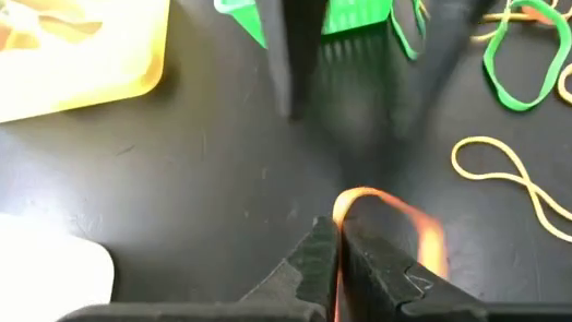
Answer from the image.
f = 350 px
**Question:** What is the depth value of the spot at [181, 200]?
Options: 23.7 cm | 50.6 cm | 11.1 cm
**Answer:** 23.7 cm

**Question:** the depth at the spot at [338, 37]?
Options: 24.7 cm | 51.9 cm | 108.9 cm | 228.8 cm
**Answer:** 24.7 cm

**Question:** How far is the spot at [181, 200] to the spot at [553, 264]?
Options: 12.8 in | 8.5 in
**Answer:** 8.5 in

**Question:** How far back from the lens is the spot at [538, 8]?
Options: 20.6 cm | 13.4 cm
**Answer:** 20.6 cm

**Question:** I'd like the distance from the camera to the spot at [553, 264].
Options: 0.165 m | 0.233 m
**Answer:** 0.165 m

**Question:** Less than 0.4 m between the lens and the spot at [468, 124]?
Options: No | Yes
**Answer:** Yes

